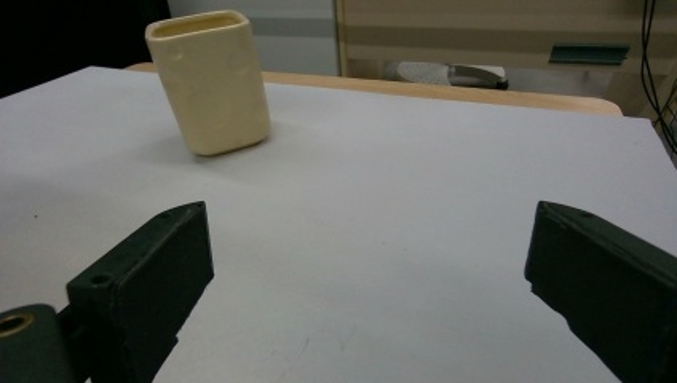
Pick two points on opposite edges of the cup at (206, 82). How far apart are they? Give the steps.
Real size ~ 7.8 cm
Edges: (166, 92), (259, 71)
Apparent size = sqrt((259 - 166)**2 + (92 - 71)**2) = 95 px
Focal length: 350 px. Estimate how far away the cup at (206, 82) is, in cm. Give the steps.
Depth = focal length * real size / apparent size = 350 * 7.8 / 95 = 28.7 cm
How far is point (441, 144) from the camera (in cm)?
31.4
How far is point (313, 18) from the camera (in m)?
1.418
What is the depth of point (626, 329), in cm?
6.6
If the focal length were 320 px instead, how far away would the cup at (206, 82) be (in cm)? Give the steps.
Depth = focal length * real size / apparent size = 320 * 7.8 / 95 = 26.3 cm
